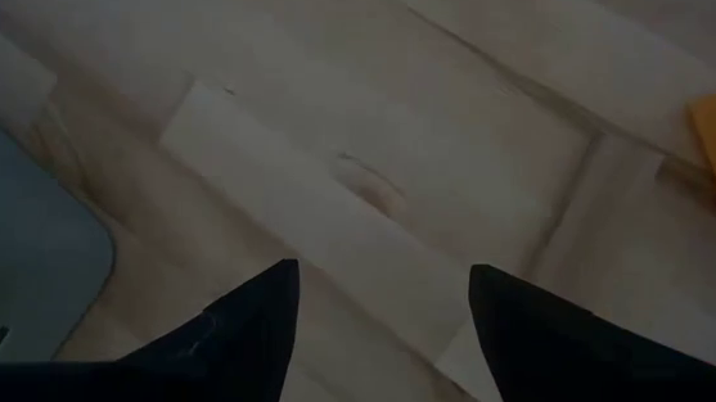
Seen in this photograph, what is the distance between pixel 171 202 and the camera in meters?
0.23

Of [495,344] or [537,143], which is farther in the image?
[537,143]

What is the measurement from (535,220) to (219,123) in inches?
6.69

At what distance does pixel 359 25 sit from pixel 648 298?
18.9 centimetres

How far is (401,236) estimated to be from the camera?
20.8 centimetres

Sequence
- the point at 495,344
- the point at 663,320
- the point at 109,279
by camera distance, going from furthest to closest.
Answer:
the point at 109,279 → the point at 663,320 → the point at 495,344

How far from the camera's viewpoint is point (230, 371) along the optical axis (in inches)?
2.38

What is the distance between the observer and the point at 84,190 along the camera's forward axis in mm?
240

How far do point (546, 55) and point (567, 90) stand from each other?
0.76 inches

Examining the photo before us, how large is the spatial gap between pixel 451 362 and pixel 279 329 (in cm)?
14.2

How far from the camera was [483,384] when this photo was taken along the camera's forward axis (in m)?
0.20

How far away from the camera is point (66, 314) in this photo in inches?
8.48

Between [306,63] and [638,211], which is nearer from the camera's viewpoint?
[638,211]

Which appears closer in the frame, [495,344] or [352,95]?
[495,344]

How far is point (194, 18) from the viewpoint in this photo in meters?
0.23

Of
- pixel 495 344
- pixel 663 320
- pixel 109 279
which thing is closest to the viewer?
pixel 495 344

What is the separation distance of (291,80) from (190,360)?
185 mm

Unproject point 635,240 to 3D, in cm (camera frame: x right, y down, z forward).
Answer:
(12.6, 1.8, 19.0)

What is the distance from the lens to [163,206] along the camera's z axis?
23.1 cm

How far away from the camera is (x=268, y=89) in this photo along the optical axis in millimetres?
222

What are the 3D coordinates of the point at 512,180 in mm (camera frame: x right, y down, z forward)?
(73, -10, 200)

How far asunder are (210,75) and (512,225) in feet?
0.58

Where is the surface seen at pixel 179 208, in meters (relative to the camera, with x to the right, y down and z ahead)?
(-0.099, 0.004, 0.229)
